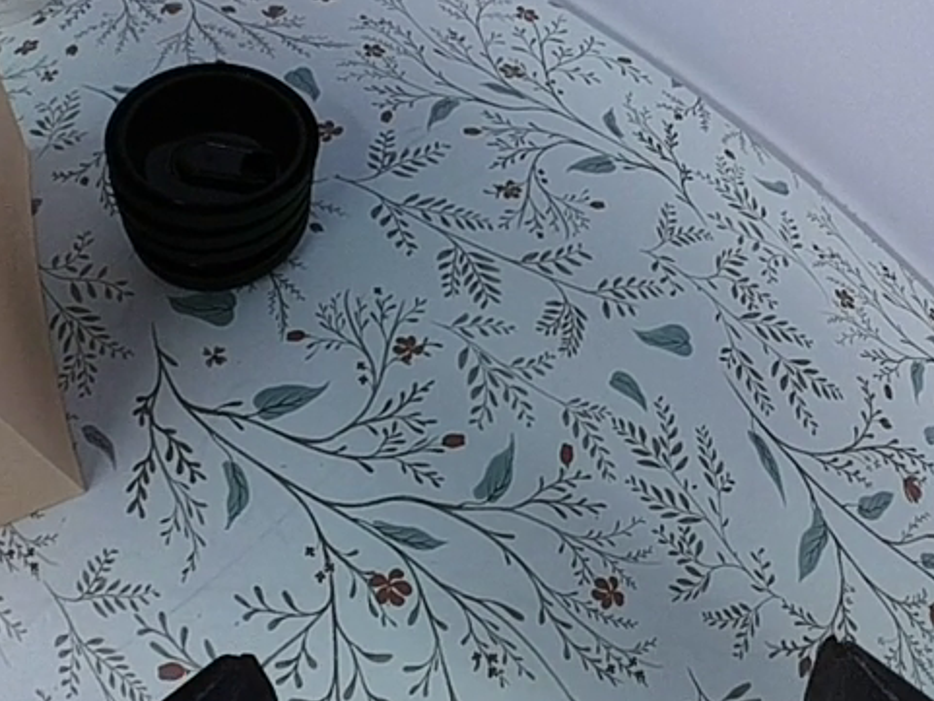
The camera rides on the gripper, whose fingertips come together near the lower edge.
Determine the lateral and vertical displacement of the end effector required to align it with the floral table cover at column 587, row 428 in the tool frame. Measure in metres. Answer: Move 0.026 metres right and 0.070 metres down.
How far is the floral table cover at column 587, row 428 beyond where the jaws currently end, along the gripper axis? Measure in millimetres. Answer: 195 millimetres along the approach axis.
